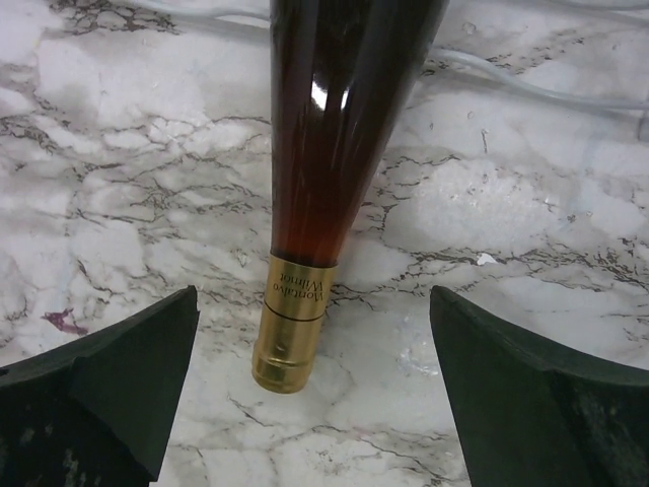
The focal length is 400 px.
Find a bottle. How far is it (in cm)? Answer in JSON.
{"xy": [348, 58], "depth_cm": 13.7}
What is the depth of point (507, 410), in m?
0.084
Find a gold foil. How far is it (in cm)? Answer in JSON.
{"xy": [296, 298], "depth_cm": 16.6}
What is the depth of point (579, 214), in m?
0.190
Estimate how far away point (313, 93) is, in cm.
14.4
